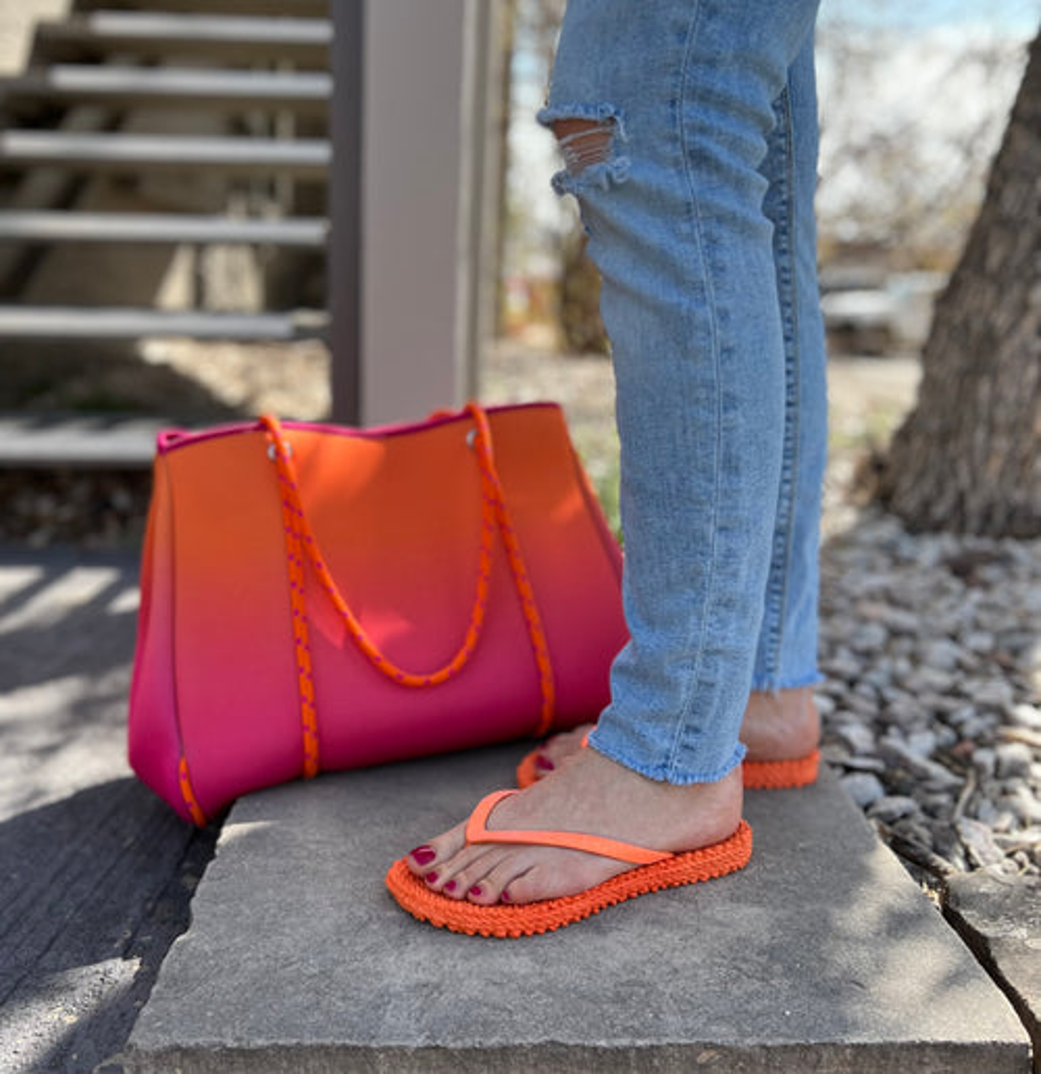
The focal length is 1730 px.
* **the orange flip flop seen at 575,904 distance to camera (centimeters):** 118.0
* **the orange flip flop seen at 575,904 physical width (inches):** 3.8
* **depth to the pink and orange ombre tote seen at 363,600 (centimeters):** 139.2
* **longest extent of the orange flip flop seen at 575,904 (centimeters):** 24.6
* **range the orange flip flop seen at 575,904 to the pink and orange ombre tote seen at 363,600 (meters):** 0.335
